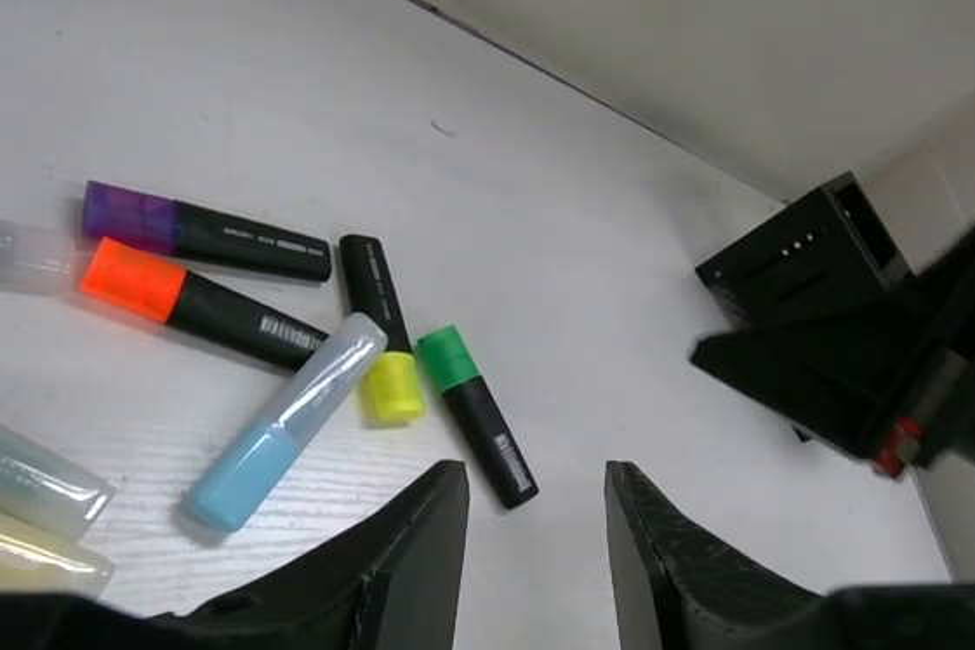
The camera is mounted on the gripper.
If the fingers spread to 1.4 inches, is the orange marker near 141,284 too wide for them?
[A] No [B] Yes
A

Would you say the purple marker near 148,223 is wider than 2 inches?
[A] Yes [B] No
B

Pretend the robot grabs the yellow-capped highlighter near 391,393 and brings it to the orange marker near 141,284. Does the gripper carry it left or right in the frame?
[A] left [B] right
A

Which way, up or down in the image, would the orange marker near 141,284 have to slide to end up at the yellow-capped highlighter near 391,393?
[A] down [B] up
A

